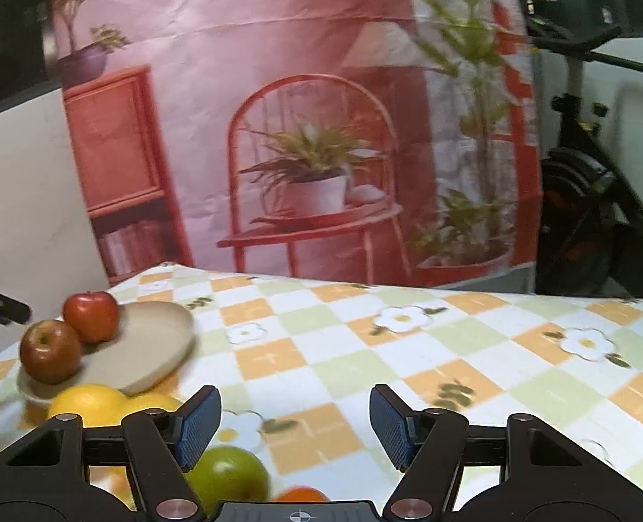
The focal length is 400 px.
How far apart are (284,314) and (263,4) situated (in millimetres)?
735

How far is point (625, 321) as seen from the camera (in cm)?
30.3

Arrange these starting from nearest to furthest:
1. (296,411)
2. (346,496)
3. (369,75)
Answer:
(346,496)
(296,411)
(369,75)

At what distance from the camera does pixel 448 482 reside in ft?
0.203

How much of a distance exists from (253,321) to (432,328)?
184 millimetres

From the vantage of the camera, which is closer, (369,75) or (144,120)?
(144,120)

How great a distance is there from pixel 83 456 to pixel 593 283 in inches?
53.15

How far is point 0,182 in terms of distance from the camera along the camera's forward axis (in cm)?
91.9

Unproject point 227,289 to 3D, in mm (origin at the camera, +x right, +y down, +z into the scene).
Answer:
(-124, 36, 514)

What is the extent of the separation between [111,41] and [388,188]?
0.746 m

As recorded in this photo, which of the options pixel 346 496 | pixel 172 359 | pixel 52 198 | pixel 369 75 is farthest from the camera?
pixel 52 198

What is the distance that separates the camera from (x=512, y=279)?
3.881 feet

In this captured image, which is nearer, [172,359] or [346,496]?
[346,496]

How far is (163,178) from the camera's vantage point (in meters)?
0.810

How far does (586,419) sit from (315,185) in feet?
2.597

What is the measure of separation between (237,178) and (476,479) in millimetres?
796

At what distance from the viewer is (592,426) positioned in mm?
198

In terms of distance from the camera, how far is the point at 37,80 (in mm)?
989

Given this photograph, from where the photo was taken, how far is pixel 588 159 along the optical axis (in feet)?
3.226

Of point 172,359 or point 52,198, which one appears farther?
point 52,198

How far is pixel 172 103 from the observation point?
30.38 inches

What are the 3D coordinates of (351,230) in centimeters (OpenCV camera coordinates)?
(7.3, -7.4, 98.0)

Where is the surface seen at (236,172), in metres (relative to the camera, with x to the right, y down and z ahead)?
(-0.186, -0.200, 0.861)
